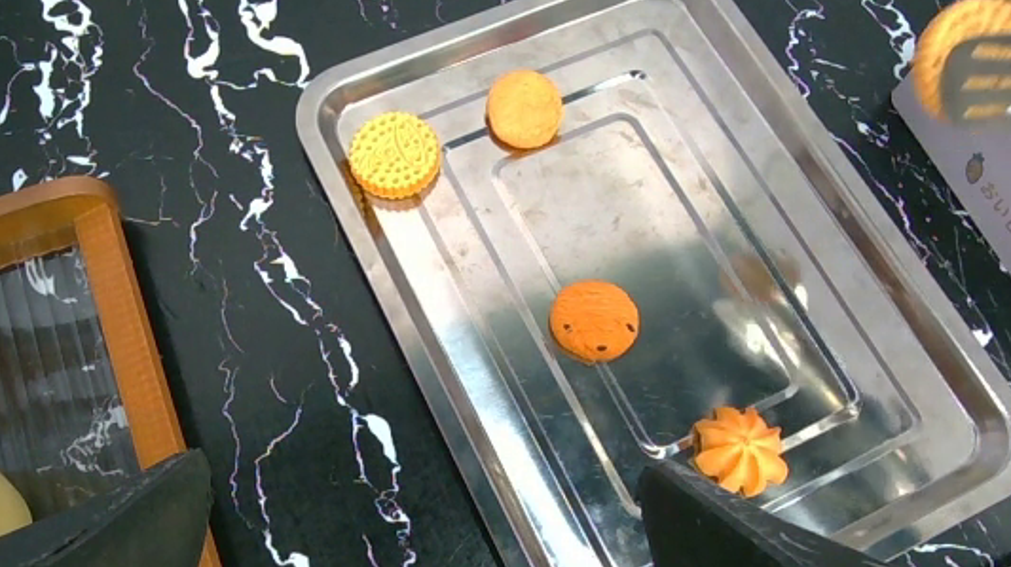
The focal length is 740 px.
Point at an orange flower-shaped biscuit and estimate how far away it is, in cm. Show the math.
Location: (738, 448)
Edge pixels: (695, 451), (784, 451)
Apparent size = 784 - 695 = 89 px
Physical size: about 4.2 cm
Depth = focal length * physical size / apparent size = 740 * 4.2 / 89 = 34.9 cm
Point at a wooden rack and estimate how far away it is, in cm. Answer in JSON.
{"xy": [114, 321], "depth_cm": 34.1}
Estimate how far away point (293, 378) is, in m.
0.36
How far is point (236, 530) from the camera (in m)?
0.34
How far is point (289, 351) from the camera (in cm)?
36.6
